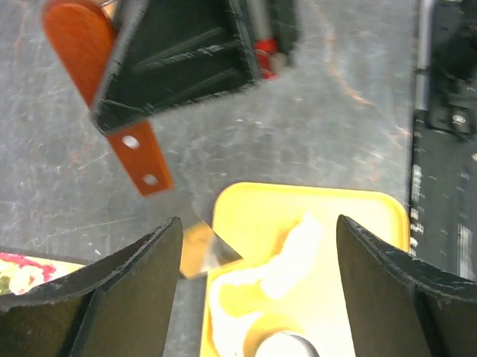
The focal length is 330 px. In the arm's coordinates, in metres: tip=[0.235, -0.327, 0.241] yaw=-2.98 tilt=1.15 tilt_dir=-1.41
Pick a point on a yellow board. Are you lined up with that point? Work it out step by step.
Yellow board: pixel (261, 209)
Where the gripper would land if lowered straight down: (260, 253)
Offset right in the image ~ 0.001 m
Offset up in the image ~ 0.050 m
Image right, in the arm's axes = (cos(yaw), sin(yaw)) = (cos(-2.98), sin(-2.98)) = (-0.987, -0.161)
Image up, in the arm's axes = (-sin(yaw), cos(yaw)) = (0.161, -0.987)
Move = offset right * image right + offset up * image up = 0.001 * (-0.987, -0.161) + 0.050 * (0.161, -0.987) = (0.007, -0.050) m
Target = tip + move = (0.235, -0.327) + (0.007, -0.050) = (0.242, -0.377) m
Length of the move = sqrt(0.007**2 + (-0.050)**2) = 0.050 m
Lined up (within 0.02 m)? 0.050 >= 0.02, so no
